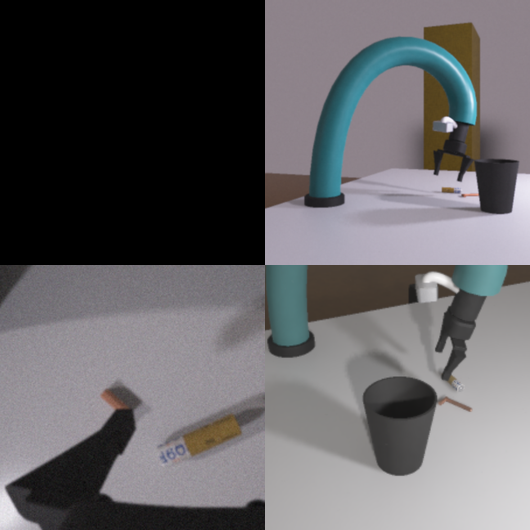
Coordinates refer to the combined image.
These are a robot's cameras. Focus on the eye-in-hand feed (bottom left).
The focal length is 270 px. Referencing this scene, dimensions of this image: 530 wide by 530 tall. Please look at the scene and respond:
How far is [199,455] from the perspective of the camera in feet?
0.536

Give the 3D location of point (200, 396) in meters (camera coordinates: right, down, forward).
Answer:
(0.040, -0.001, 0.157)

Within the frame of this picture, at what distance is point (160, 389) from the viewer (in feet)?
0.529

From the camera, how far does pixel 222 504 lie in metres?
0.166

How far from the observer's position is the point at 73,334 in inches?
6.57

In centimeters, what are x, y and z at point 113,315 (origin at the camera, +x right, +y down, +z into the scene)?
(-1.3, -4.9, 16.0)

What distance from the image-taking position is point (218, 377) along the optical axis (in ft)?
0.502

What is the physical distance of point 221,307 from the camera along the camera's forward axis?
0.146 metres

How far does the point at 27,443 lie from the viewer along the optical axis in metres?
0.187

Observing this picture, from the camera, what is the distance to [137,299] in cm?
15.6

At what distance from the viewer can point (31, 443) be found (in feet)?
0.609
